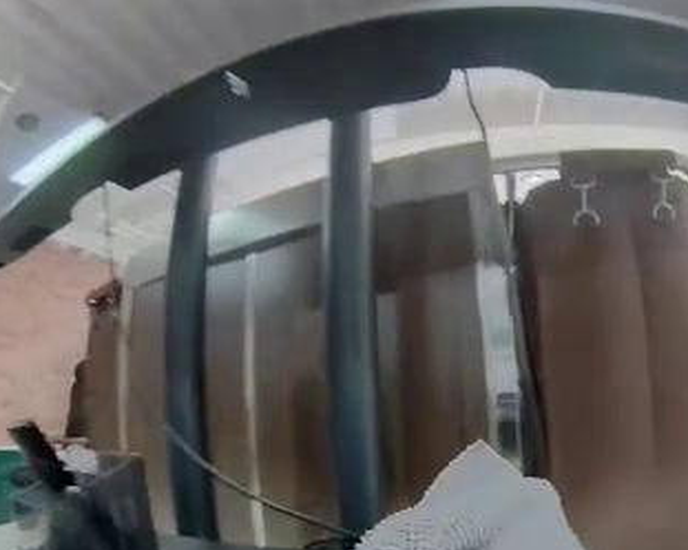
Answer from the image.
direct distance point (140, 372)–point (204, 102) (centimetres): 58.1
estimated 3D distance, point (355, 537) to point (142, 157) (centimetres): 42.9
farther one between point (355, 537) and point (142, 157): point (142, 157)
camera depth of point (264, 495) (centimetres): 44.1
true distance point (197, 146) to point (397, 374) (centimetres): 33.3
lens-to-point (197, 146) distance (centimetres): 34.0
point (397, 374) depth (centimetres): 39.7
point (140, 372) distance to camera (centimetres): 65.2
